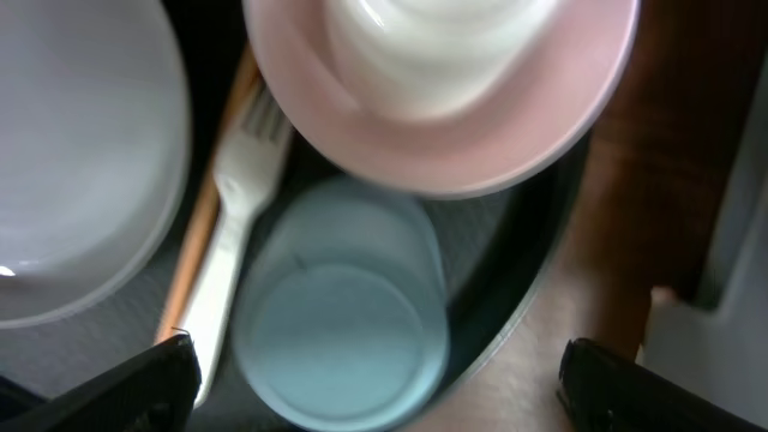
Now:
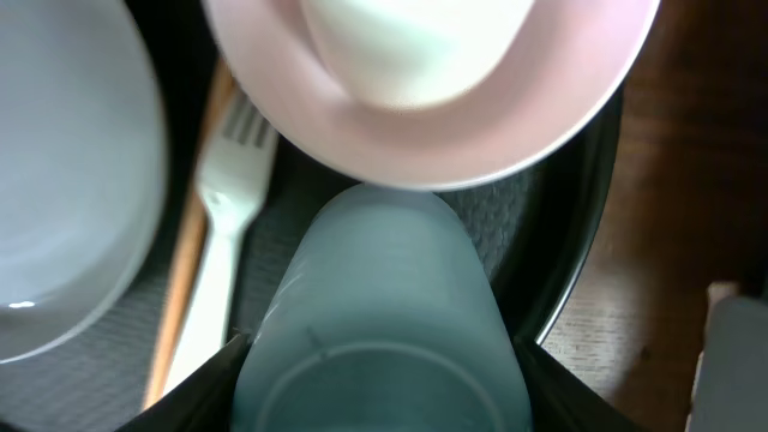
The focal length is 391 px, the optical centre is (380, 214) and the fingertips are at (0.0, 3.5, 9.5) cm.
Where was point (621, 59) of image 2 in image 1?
[594, 90]
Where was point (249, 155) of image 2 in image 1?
[262, 148]
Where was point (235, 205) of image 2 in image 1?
[247, 193]
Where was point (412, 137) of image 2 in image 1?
[413, 148]
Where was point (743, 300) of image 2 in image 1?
[678, 303]
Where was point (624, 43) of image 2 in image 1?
[597, 78]
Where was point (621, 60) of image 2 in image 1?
[594, 91]
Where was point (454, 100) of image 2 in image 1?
[451, 118]
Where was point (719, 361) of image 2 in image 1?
[658, 357]
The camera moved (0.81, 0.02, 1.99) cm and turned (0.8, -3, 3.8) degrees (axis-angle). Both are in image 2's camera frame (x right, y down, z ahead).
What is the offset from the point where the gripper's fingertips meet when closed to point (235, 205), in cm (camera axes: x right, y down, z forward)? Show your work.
Same point in image 1: (247, 193)
Lens distortion: small
With the camera's turn undone = (247, 193) rotated by (-0.8, 3, -3.8) degrees = (269, 207)
Parallax in x = 269 - 235 = 34 px
Pixels from centre = 269 - 380 = -111 px
Depth = (focal length * move right - pixels from centre * move ahead) / parallax = (391 * 0.81 - (-111) * 1.99) / 34 = (316.71 - (-220.89)) / 34 = 537.6 / 34 = 15.8 cm
Right of the camera = (x - centre x) * depth / focal length = (235 - 380) * 15.8 / 391 = -5.9 cm
Down from the camera = (y - centre y) * depth / focal length = (205 - 214) * 15.8 / 391 = -0.4 cm
From the fingertips = (right, down, depth) - fingertips = (-5.9, -0.4, 15.8) - (0.0, 3.5, 9.5) = (-5.9, -3.9, 6.3) cm
Between the fingers? no
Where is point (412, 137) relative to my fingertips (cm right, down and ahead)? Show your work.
Same point in image 1: (413, 148)
Lens distortion: small
With the camera's turn undone = (413, 148) rotated by (-0.8, 3, -3.8) degrees = (429, 151)
Parallax in x = 429 - 412 = 17 px
Pixels from centre = 429 - 380 = 49 px
Depth = (focal length * move right - pixels from centre * move ahead) / parallax = (391 * 0.81 - 49 * 1.99) / 17 = (316.71 - 97.51) / 17 = 219.2 / 17 = 12.9 cm
Right of the camera = (x - centre x) * depth / focal length = (412 - 380) * 12.9 / 391 = 1.1 cm
Down from the camera = (y - centre y) * depth / focal length = (137 - 214) * 12.9 / 391 = -2.5 cm
From the fingertips = (right, down, depth) - fingertips = (1.1, -2.5, 12.9) - (0.0, 3.5, 9.5) = (1.1, -6.0, 3.4) cm
Between the fingers? no
